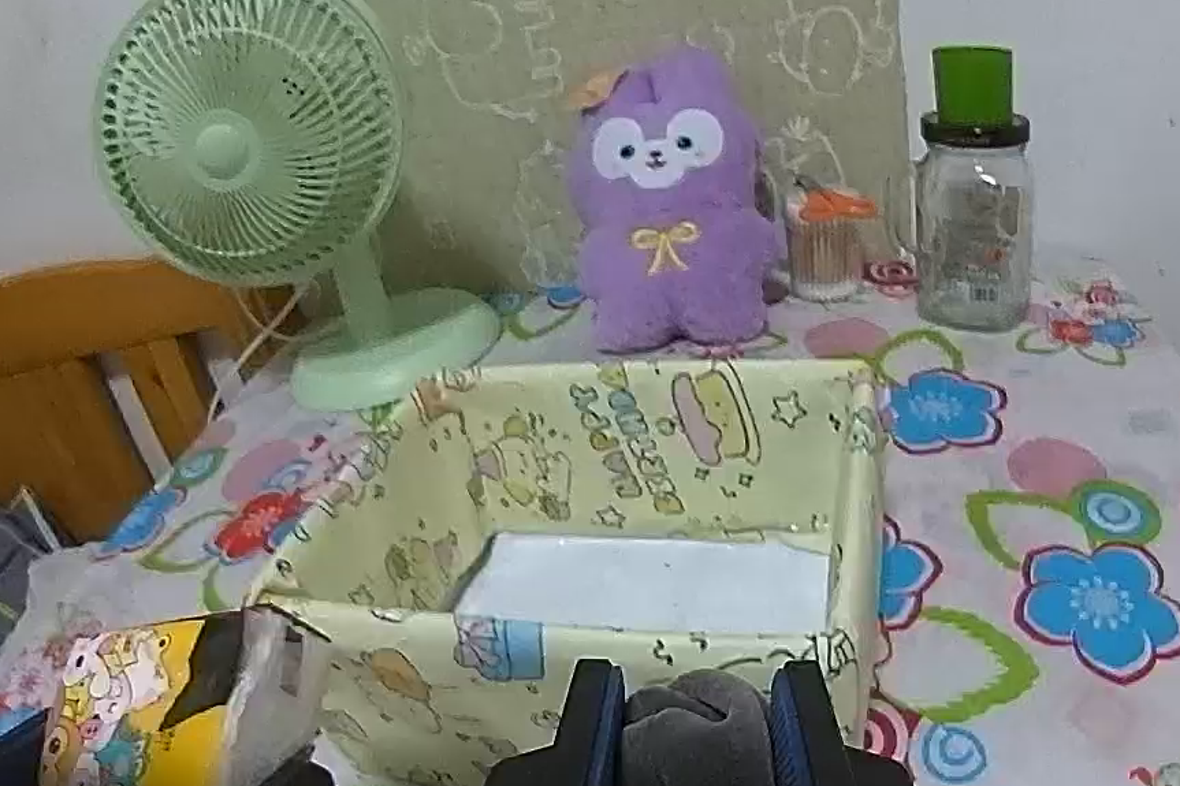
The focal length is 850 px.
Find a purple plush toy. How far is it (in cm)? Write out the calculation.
Pixel: (666, 164)
Endpoints: (576, 207), (756, 190)
Size in pixels = sqrt((756 - 576)**2 + (207 - 190)**2) = 181 px
True size ~ 12.4 cm
Distance = focal length * true size / size in pixels = 850 * 12.4 / 181 = 58.2 cm
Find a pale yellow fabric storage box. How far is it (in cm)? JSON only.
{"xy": [620, 447], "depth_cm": 35.7}
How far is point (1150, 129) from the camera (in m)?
0.569
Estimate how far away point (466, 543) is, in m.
0.377
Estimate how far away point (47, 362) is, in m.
0.744
